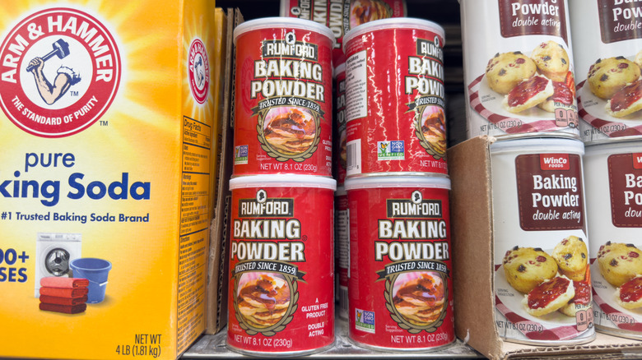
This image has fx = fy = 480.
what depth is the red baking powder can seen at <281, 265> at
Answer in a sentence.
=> The distance between the lens and the red baking powder can seen at <281, 265> is 28.5 centimeters.
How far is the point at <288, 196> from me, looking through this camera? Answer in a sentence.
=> Relative to the camera, the point at <288, 196> sits at a depth of 29.0 centimeters.
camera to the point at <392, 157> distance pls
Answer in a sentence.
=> The point at <392, 157> lies at roughly 30.3 centimeters from the camera.
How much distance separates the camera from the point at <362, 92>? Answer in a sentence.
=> Relative to the camera, the point at <362, 92> sits at a depth of 31.7 centimeters.
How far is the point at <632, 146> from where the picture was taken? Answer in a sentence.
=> Seen from the camera, the point at <632, 146> lies at a depth of 30.4 centimeters.
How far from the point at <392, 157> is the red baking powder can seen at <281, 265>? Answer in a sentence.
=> The 3D distance between the red baking powder can seen at <281, 265> and the point at <392, 157> comes to 9.5 centimeters.
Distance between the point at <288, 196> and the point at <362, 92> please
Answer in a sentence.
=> Going straight from the point at <288, 196> to the point at <362, 92> covers 8.6 centimeters.
